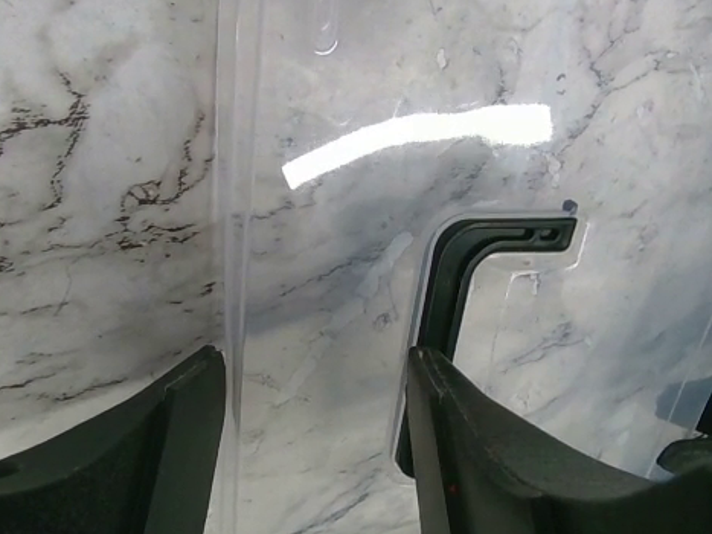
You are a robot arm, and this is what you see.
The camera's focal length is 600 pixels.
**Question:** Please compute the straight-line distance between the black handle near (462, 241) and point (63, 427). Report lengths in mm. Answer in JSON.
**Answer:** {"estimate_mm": 113}

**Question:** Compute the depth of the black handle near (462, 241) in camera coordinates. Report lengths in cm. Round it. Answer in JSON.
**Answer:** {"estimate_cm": 16}

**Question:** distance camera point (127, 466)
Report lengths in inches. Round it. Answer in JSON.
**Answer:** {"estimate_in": 3}

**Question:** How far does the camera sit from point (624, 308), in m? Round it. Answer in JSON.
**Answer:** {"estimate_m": 0.23}

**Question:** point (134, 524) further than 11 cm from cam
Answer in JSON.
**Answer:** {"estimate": false}

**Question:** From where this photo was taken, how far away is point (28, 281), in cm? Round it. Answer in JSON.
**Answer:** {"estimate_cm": 13}

